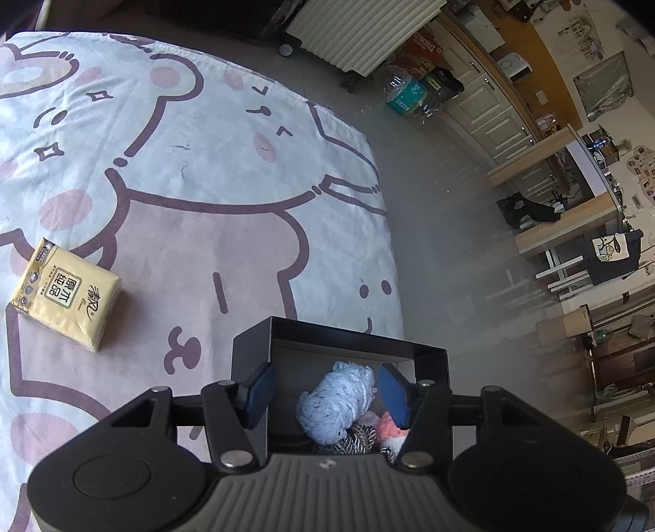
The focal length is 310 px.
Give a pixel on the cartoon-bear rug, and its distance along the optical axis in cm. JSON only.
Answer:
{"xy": [184, 183], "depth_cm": 25.3}

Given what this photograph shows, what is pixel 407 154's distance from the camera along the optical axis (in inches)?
39.53

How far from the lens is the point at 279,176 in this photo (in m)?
0.331

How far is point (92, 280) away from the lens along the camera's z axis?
161 mm

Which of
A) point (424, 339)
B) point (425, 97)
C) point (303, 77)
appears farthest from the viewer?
point (425, 97)

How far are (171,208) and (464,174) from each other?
151.5 cm

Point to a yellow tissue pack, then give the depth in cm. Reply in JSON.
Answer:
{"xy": [66, 287], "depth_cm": 14.7}

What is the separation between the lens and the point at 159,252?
8.70 inches

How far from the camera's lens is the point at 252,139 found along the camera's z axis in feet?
1.067

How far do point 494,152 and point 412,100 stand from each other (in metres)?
1.204

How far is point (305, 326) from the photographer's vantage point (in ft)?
0.676

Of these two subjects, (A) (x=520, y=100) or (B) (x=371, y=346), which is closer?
(B) (x=371, y=346)

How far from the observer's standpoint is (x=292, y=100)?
1.277 feet

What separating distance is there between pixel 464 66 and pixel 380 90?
65.0cm

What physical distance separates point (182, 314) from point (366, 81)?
1280 millimetres

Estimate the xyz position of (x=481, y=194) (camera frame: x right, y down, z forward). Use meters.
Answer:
(0.843, -0.568, 1.442)

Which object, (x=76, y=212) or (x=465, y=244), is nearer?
(x=76, y=212)

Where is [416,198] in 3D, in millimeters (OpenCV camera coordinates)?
(285, -318, 905)

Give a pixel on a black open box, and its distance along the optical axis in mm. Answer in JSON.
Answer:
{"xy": [327, 332], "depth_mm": 219}

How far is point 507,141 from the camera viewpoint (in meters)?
1.691
